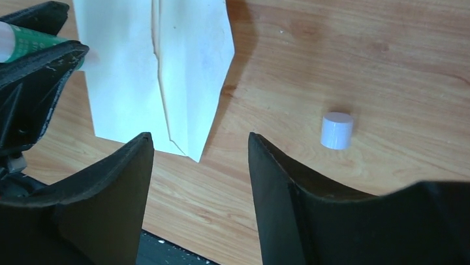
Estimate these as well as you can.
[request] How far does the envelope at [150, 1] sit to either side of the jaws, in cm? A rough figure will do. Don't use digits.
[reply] four centimetres to the left
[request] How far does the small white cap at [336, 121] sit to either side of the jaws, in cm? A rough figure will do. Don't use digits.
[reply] ten centimetres to the right
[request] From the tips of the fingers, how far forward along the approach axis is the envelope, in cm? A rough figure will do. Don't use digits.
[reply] thirteen centimetres
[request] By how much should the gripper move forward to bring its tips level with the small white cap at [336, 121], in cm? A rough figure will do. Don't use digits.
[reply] three centimetres
